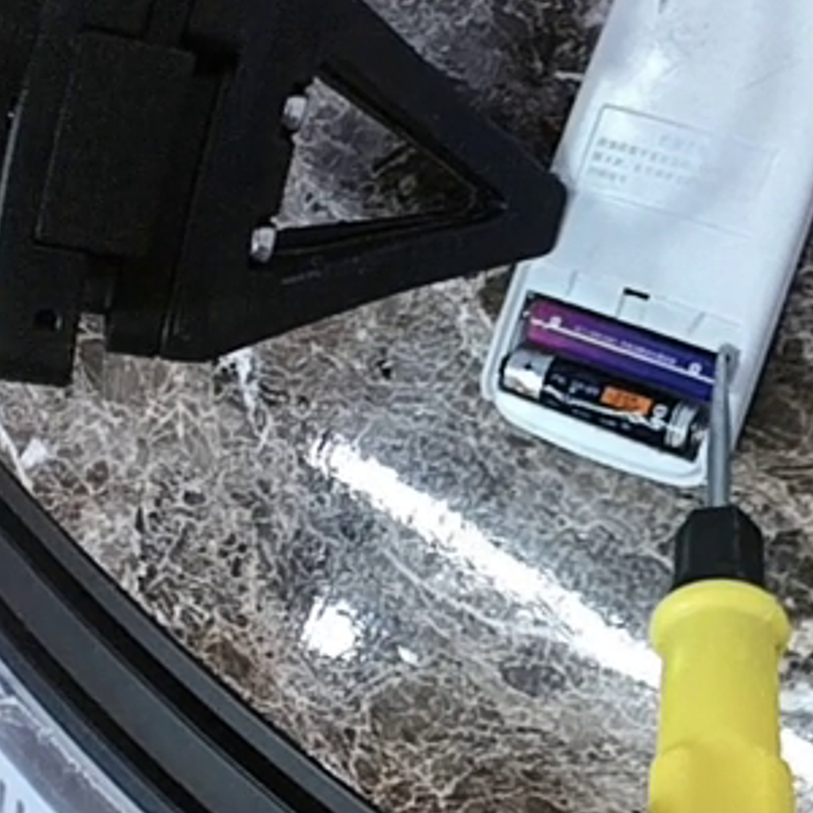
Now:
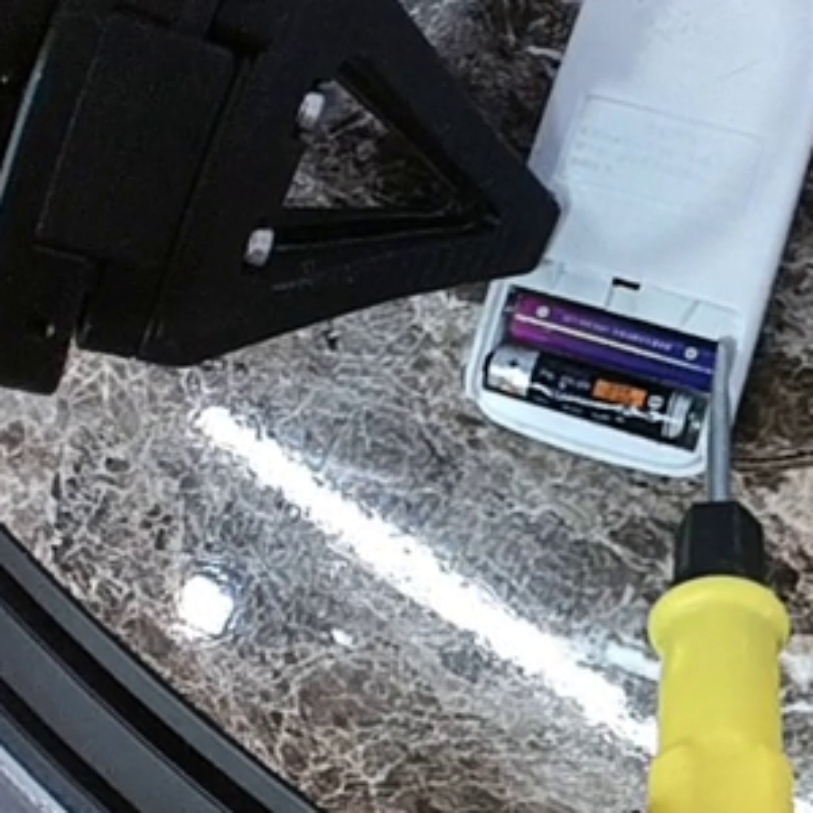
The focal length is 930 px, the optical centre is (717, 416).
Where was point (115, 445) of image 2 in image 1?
[191, 480]
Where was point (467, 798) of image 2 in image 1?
[531, 809]
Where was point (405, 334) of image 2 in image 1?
[454, 361]
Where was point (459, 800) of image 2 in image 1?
[523, 812]
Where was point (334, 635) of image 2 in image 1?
[400, 653]
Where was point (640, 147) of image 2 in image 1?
[661, 163]
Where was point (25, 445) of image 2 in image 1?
[110, 483]
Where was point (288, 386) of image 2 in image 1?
[348, 416]
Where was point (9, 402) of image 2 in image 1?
[93, 443]
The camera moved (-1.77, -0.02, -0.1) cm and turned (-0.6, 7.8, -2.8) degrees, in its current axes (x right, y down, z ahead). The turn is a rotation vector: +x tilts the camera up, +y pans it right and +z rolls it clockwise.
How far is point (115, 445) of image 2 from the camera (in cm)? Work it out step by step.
In image 1: (191, 480)
Lens distortion: too large to triangulate
Depth ≈ 19.9 cm
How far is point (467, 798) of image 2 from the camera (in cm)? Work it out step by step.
In image 1: (531, 809)
Lens distortion: too large to triangulate
Depth ≈ 19.4 cm
